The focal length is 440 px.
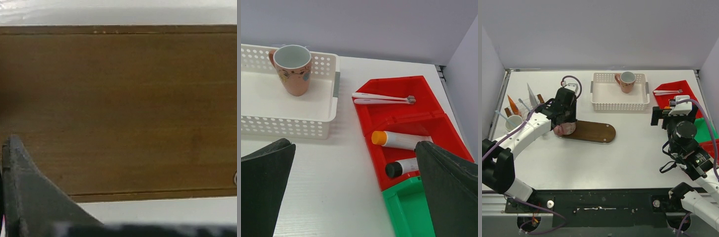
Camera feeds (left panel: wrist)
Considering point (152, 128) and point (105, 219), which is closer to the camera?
point (152, 128)

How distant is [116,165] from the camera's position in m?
0.260

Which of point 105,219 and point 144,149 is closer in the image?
point 144,149

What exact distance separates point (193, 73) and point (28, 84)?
93 millimetres

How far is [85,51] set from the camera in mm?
241

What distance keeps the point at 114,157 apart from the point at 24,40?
84 millimetres

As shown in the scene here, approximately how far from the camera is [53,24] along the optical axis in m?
0.258

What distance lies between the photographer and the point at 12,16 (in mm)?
250

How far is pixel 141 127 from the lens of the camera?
26.1 cm

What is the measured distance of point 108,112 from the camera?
0.253 m

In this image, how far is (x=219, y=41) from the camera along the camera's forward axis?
26.5 cm

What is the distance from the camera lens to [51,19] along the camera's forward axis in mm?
258

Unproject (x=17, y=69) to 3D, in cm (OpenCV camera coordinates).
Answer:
(-5.4, -2.6, 23.1)

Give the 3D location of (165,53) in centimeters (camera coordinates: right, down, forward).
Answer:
(2.4, -3.6, 25.6)

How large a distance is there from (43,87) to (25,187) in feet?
0.489

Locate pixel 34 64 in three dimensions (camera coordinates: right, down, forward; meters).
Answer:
(-0.045, -0.029, 0.234)

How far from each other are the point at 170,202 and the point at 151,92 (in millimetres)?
85

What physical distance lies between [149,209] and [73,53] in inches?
4.74

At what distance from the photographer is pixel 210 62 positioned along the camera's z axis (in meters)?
0.266
